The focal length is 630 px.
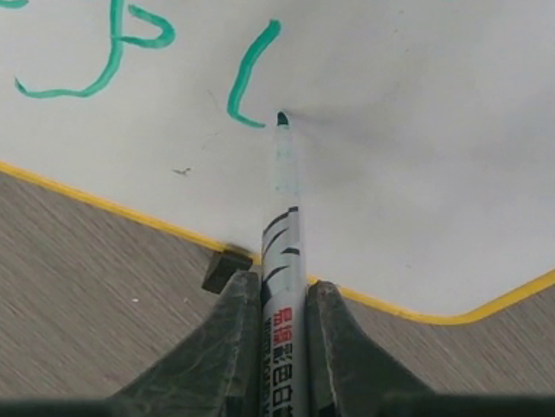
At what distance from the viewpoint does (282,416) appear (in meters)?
0.11

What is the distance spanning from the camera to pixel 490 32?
0.457 feet

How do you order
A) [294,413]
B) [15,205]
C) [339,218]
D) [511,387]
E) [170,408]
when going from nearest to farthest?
[170,408] → [294,413] → [339,218] → [15,205] → [511,387]

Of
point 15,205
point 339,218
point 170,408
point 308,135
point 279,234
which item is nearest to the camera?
point 170,408

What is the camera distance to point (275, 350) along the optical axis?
0.12 metres

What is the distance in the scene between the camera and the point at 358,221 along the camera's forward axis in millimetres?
225

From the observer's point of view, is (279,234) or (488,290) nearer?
(279,234)

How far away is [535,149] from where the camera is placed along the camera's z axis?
169 mm

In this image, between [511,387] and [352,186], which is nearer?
[352,186]

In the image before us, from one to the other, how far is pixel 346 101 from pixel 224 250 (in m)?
0.12

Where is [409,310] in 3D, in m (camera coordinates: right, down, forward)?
(0.059, 0.046, 0.281)

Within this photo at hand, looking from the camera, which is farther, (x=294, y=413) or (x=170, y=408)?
(x=294, y=413)

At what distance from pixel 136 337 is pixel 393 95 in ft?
0.64

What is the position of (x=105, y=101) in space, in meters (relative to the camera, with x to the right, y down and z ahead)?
(-0.054, -0.033, 0.200)

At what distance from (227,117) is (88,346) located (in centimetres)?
16.6

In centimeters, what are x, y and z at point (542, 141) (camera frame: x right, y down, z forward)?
(7.0, -1.8, 16.5)

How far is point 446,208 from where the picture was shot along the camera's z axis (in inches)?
8.06

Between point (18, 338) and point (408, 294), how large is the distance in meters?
0.18

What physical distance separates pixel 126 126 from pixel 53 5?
0.05 meters

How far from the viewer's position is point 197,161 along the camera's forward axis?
21.7 cm

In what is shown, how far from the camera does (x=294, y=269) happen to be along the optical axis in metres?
0.14

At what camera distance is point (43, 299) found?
29.9 centimetres

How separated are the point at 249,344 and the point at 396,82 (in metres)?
0.09
